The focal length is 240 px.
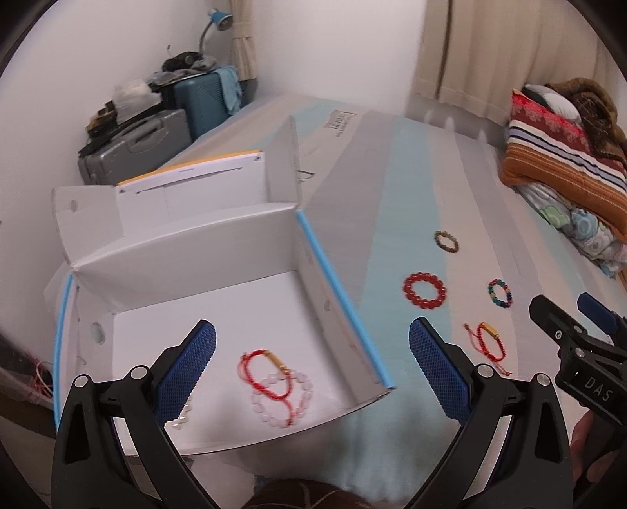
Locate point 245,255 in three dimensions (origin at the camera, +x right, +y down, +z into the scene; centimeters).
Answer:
(-8.9, -0.3, 31.6)

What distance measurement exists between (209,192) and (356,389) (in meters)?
0.443

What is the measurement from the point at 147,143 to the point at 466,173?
114.9 centimetres

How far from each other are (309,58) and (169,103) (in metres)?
0.710

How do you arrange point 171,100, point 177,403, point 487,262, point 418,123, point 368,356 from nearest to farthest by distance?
point 177,403 → point 368,356 → point 487,262 → point 171,100 → point 418,123

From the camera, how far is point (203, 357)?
0.094 meters

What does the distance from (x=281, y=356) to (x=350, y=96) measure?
3.993 feet

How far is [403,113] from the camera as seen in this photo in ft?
3.296

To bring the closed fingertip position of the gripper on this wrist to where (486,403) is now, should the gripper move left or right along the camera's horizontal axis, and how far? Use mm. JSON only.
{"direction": "right", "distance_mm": 52}

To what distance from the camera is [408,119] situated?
3.206 ft

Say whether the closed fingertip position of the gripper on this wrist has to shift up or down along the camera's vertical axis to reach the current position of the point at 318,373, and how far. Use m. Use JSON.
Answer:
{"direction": "down", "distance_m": 0.108}

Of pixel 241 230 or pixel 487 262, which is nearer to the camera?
pixel 241 230

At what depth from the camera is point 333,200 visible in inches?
20.54

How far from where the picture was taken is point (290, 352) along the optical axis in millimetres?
289

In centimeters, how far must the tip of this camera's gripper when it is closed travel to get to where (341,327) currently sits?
11.1

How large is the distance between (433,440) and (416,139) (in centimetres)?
98.8

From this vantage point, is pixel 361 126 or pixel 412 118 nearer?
pixel 361 126

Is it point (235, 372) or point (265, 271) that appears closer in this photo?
point (235, 372)

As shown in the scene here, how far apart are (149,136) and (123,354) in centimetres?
76.2

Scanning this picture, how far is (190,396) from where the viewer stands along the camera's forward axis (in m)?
0.236

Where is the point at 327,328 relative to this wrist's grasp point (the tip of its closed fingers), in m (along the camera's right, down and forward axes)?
(0.020, 0.052, 0.153)

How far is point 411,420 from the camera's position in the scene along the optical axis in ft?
0.752

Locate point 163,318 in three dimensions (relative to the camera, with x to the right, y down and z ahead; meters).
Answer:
(-0.221, 0.091, 0.302)

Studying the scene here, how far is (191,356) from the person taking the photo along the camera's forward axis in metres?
0.084

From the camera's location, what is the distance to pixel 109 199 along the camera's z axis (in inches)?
13.73

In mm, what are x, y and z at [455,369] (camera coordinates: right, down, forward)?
(50, 39, 67)

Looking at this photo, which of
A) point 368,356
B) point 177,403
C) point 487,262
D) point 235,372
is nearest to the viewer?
point 177,403
